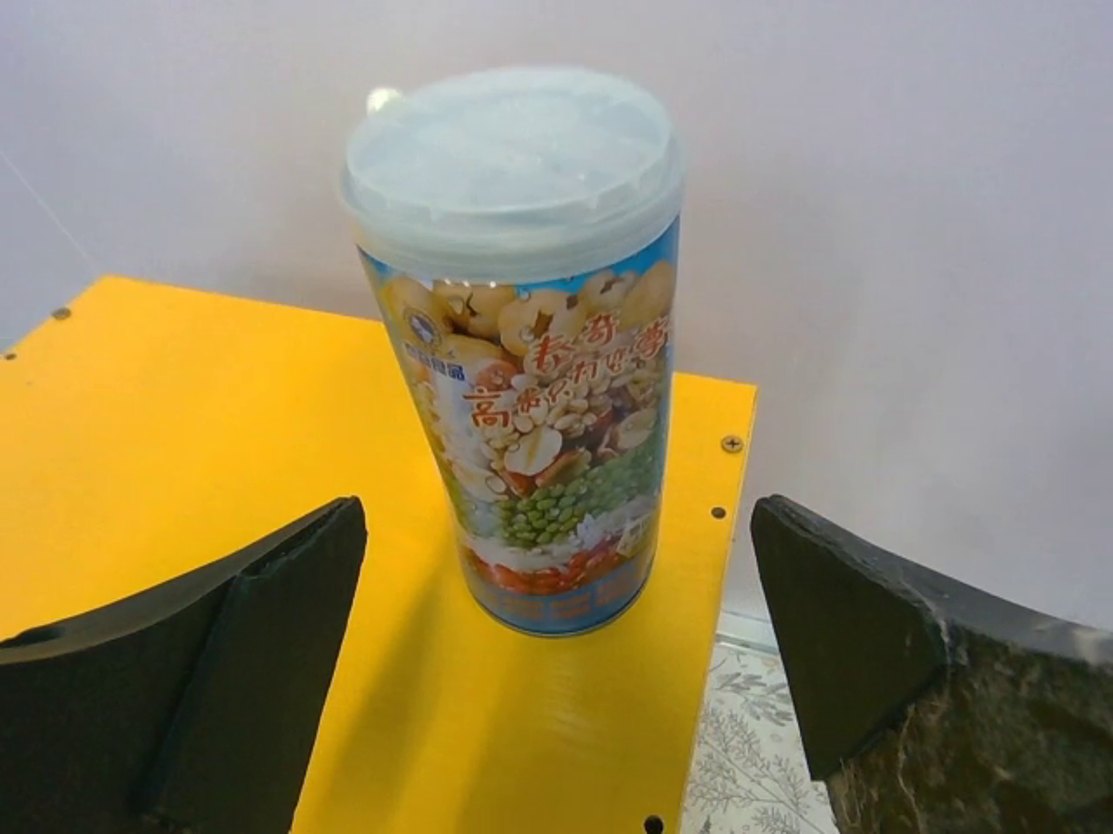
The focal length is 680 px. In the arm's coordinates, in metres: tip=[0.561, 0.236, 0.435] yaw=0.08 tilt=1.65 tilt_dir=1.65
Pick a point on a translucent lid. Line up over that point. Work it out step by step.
Translucent lid: at (499, 174)
Going straight down, the gripper lands at: (575, 668)
Offset right in the image ≈ -0.006 m
Offset up in the image ≈ 0.022 m
Image right, in the arm's axes = (cos(yaw), sin(yaw)) = (cos(0.08), sin(0.08)) = (0.997, 0.080)
Image up, in the arm's axes = (-sin(yaw), cos(yaw)) = (-0.080, 0.997)
Move = offset right × image right + offset up × image up = -0.006 × (0.997, 0.080) + 0.022 × (-0.080, 0.997) = (-0.008, 0.021) m
Goal = tip + move = (0.561, 0.236) + (-0.008, 0.021) = (0.553, 0.257) m
Distance to move = √((-0.008)² + 0.021²) = 0.022 m
Lined up before the move (within 0.02 m)? 0.022 ≥ 0.02, so no
